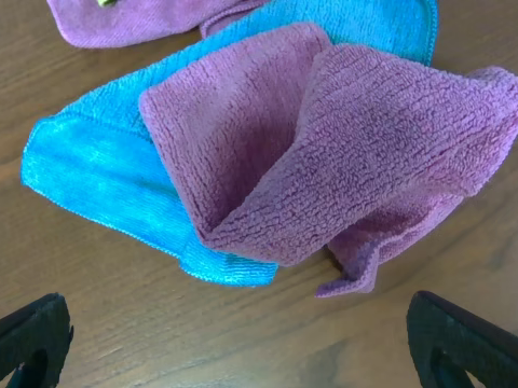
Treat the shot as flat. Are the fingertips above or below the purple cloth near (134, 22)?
Below
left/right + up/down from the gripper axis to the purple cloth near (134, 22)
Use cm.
Left: 7.2 centimetres; up: 7.9 centimetres
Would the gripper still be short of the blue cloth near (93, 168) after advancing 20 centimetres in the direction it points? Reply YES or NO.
NO
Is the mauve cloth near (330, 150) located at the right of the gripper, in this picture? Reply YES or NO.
YES
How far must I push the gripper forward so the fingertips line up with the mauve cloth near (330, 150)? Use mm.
Approx. 71 millimetres
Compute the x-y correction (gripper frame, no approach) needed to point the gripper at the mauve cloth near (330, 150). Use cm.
Right: 4.1 centimetres; up: 2.6 centimetres
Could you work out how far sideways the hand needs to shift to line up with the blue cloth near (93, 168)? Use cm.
Left: 9.7 centimetres
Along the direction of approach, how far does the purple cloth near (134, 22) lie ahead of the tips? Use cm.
Approx. 20.3 centimetres
